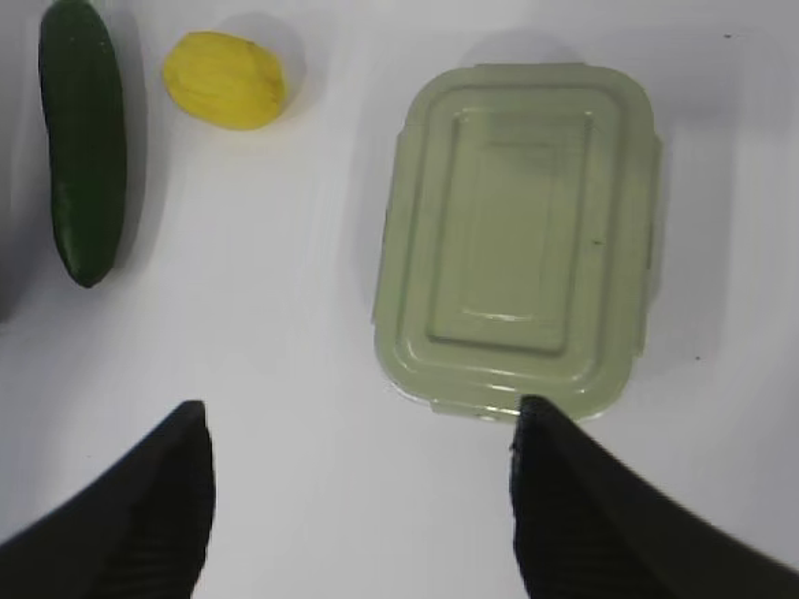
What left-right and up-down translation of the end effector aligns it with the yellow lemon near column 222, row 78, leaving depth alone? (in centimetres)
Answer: Adjust 6.5 cm left and 3.5 cm up.
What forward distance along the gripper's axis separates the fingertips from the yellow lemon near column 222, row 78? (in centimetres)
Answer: 27.2 cm along the approach axis.
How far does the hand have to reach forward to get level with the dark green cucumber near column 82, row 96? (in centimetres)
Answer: About 30.2 cm.
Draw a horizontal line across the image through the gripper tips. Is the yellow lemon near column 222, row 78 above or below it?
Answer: The yellow lemon near column 222, row 78 appears above the gripper tips in the image.
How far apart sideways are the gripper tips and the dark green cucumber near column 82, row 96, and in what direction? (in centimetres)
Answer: Something like 15.0 cm left.
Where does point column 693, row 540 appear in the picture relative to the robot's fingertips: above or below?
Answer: Point column 693, row 540 appears below the robot's fingertips in the picture.
